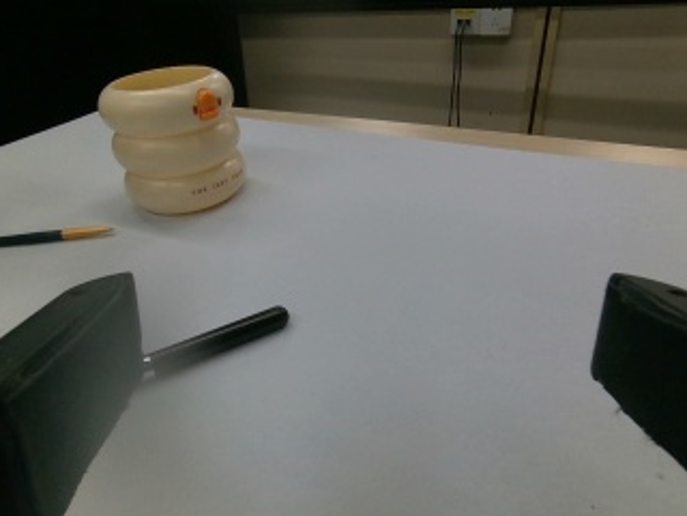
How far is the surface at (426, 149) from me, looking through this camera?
Around 17.9 inches.

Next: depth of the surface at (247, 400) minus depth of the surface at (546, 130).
Around -50.1 inches.

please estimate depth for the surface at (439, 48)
Around 57.5 inches.

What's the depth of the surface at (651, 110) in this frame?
Around 53.0 inches.

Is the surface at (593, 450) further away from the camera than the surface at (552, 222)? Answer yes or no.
No.

